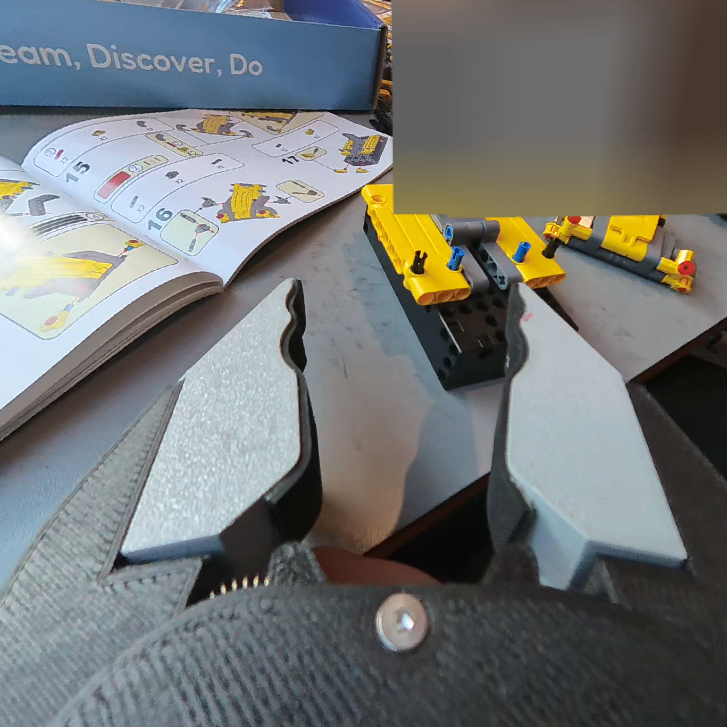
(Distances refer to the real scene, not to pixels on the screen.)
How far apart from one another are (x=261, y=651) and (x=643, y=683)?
4.1 cm

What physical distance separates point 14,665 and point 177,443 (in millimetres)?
33

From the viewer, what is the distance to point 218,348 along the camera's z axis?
104mm

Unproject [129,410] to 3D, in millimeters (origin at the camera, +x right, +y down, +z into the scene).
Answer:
(-75, 14, 152)

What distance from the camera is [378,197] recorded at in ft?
0.622

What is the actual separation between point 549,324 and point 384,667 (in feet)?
0.270

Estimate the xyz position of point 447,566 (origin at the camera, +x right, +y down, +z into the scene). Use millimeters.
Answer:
(27, 60, 135)

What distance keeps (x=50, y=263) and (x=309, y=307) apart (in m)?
0.091

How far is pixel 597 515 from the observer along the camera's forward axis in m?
0.064

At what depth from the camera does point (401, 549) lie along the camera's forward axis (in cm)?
14.1

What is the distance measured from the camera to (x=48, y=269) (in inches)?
6.18

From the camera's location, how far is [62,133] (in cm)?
21.9

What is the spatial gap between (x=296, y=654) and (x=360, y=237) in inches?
7.73

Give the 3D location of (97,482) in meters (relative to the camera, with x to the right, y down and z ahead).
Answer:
(-0.042, 0.018, 0.077)

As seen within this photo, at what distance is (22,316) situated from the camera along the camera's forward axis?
5.78 inches

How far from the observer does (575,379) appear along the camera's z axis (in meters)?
0.087

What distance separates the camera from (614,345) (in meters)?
0.196

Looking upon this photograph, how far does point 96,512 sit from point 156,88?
0.278 metres
